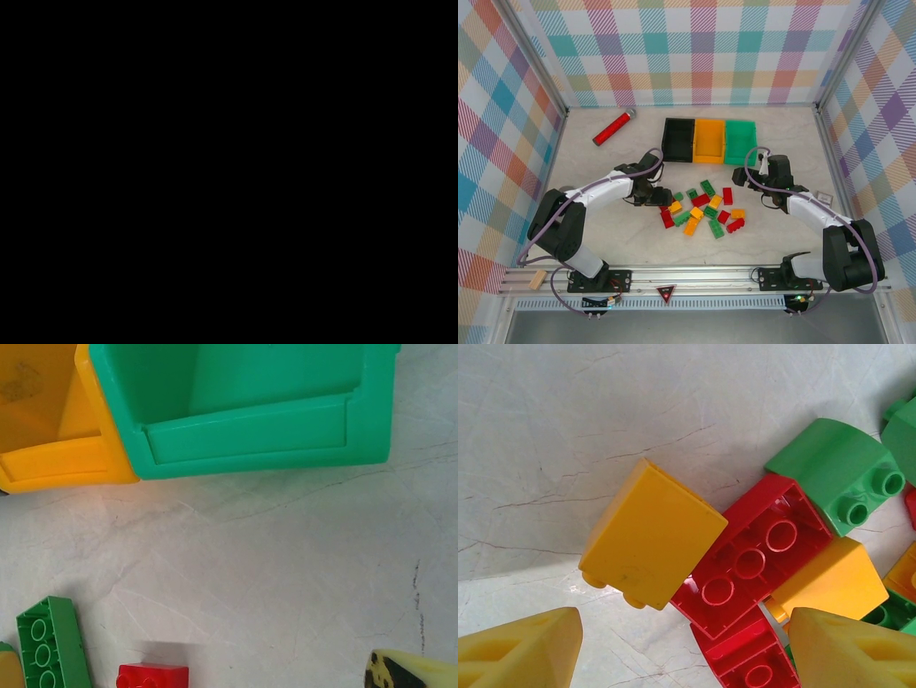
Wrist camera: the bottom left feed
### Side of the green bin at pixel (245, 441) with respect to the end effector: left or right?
Right

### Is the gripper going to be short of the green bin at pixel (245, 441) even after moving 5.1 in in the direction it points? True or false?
False

